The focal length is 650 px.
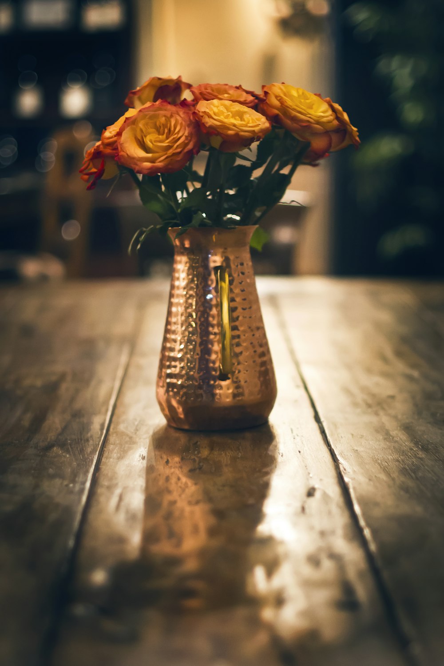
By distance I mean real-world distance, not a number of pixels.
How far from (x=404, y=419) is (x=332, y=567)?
0.35m

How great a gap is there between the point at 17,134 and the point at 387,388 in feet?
14.5

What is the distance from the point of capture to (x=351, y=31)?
4.07 m

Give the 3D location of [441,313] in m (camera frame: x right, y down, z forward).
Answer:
(0.45, -0.04, 1.34)

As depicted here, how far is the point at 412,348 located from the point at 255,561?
0.72 metres

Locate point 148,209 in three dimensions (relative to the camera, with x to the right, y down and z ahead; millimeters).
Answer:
(-72, -122, 646)

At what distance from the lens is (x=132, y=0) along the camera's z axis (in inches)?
172

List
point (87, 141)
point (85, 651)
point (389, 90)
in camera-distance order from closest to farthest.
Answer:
point (85, 651), point (87, 141), point (389, 90)

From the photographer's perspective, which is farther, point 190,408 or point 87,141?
point 87,141

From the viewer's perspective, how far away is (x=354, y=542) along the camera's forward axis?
46 cm

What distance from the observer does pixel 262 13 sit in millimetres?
4609

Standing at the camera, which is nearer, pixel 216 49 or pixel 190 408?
pixel 190 408

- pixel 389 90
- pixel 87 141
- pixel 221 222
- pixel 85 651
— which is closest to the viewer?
pixel 85 651

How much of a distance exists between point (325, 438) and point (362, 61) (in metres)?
3.96

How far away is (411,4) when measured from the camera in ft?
11.6

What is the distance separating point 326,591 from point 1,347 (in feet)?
2.83

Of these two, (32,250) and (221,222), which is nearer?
(221,222)

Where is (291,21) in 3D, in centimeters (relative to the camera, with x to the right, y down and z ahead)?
(49, -217, 458)

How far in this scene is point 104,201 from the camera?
456 cm

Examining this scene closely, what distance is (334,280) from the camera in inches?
68.8

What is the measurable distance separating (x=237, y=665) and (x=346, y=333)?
90 centimetres

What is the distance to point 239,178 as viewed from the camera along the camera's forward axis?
641mm

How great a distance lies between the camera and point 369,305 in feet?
4.73
